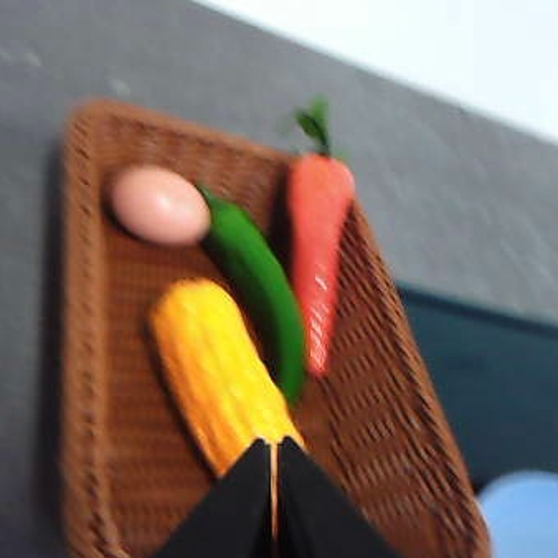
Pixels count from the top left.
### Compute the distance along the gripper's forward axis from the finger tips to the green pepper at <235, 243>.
About 32.4 centimetres along the axis.

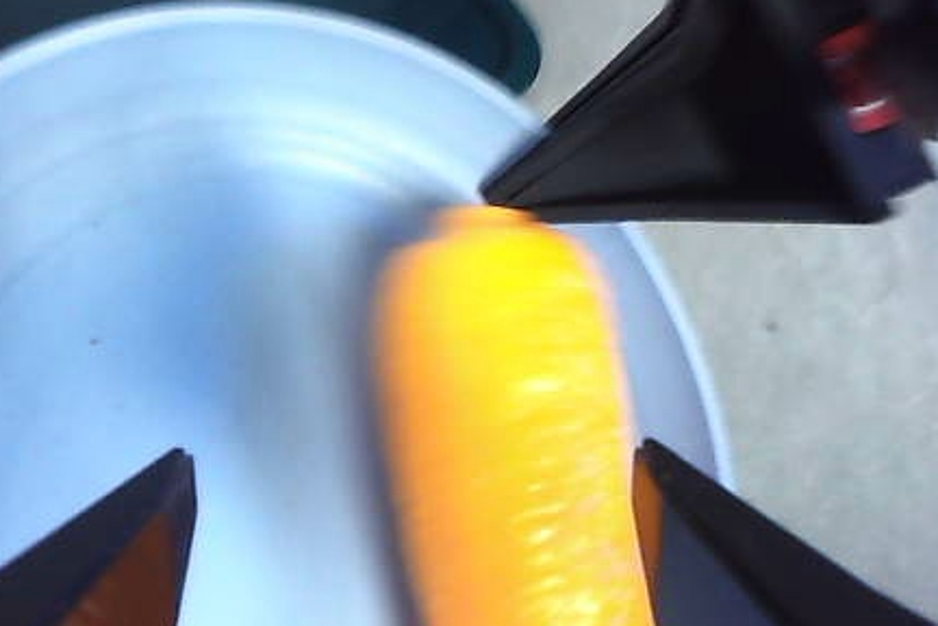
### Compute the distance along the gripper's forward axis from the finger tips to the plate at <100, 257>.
About 11.8 centimetres along the axis.

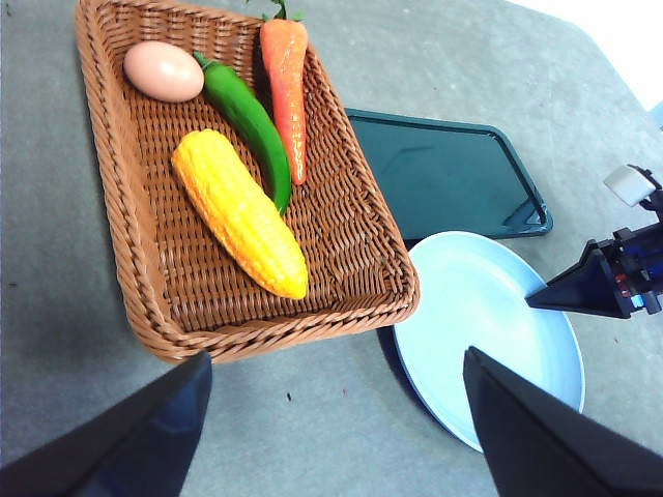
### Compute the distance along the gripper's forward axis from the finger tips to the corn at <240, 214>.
About 19.7 centimetres along the axis.

